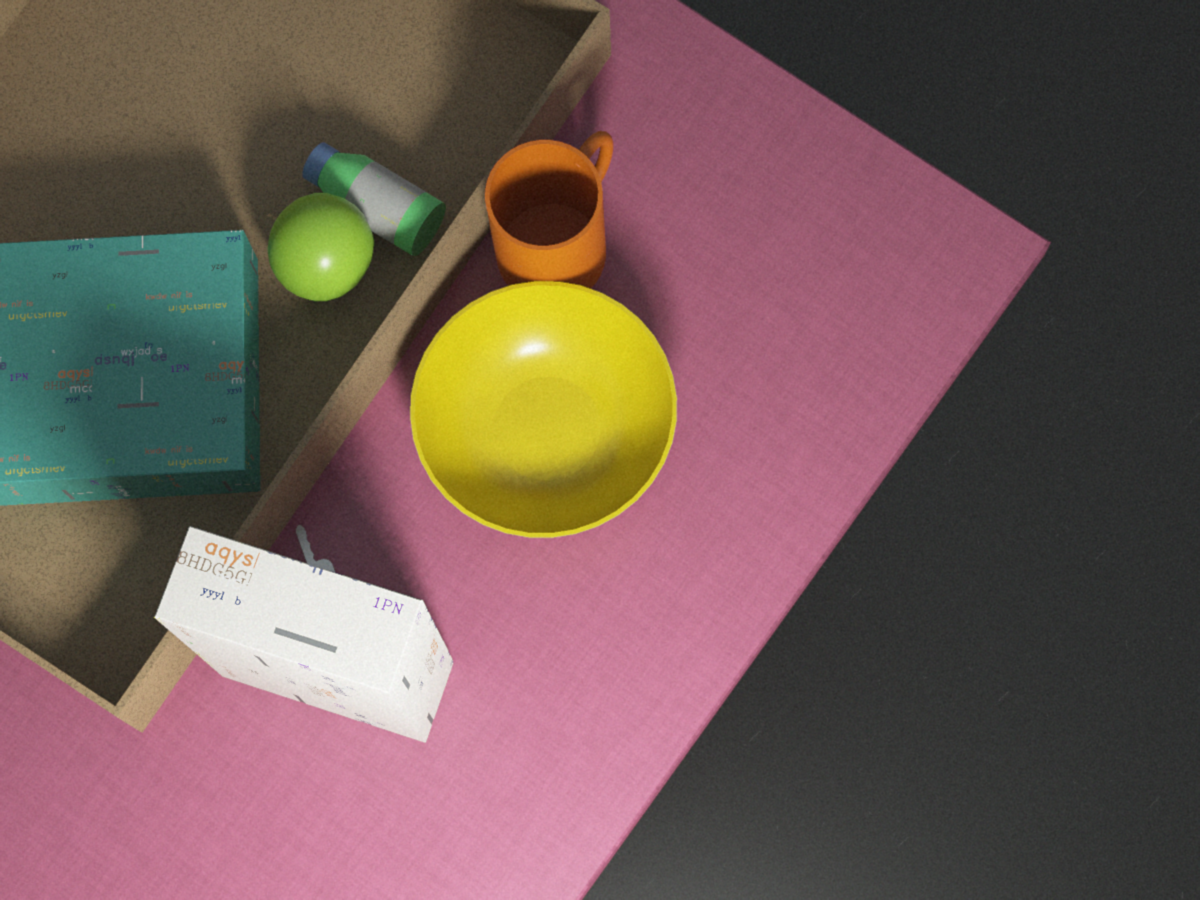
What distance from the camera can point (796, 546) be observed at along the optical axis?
1548 millimetres

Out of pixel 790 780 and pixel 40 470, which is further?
pixel 790 780

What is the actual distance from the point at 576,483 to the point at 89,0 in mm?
528

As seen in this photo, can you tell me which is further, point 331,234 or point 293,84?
point 293,84

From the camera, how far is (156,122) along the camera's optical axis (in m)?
1.639

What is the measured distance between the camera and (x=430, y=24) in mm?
1655

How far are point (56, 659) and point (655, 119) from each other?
1.904 ft

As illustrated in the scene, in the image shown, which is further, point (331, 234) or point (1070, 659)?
point (1070, 659)

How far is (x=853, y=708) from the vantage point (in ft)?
7.862

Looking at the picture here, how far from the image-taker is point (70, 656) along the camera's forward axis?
1536 millimetres

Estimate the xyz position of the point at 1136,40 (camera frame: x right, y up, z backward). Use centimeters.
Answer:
(62.9, 48.0, -259.4)

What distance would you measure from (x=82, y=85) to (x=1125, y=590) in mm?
1307

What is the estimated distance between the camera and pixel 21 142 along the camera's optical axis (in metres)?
1.637

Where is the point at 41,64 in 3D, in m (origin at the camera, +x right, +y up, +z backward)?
(-0.418, 0.288, -1.653)

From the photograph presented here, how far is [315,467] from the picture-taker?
154.7 cm

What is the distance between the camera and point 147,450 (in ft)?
4.947

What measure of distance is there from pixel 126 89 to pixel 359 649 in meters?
0.552
